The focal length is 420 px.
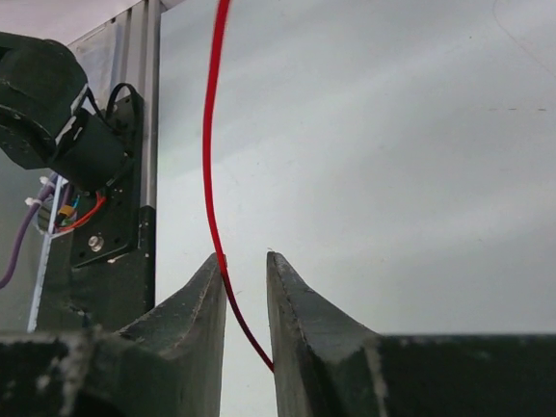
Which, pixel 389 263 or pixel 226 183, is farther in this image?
pixel 226 183

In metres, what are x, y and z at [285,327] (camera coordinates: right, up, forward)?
(0.001, -0.024, 0.084)

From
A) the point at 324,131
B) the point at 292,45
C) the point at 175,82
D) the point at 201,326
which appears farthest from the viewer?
the point at 175,82

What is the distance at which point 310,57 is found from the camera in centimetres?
37.6

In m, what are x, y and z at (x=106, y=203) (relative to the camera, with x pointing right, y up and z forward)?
(-0.159, 0.004, 0.372)

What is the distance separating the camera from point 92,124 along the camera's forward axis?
1.138ft

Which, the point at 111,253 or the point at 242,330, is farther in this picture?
the point at 111,253

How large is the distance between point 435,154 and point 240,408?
0.203 meters

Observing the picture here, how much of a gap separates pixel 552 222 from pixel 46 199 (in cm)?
44.8

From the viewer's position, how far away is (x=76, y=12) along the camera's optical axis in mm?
574

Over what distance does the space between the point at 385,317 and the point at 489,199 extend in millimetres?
93

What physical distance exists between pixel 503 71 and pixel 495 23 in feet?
0.158

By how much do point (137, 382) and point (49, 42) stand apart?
0.347 meters

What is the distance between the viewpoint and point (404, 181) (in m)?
0.279

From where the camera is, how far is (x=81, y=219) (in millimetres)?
363

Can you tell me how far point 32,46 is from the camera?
0.299m

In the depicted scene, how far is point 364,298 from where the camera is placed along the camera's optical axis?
0.252 m

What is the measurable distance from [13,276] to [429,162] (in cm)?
39.5

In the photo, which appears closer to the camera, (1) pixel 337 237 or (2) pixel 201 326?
(2) pixel 201 326

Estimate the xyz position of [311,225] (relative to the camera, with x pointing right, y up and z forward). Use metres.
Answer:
(0.023, -0.012, 0.290)

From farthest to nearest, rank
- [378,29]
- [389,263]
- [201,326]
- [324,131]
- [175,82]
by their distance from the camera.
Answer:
1. [175,82]
2. [378,29]
3. [324,131]
4. [389,263]
5. [201,326]

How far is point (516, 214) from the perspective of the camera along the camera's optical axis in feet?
0.796

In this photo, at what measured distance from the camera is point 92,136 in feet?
1.136
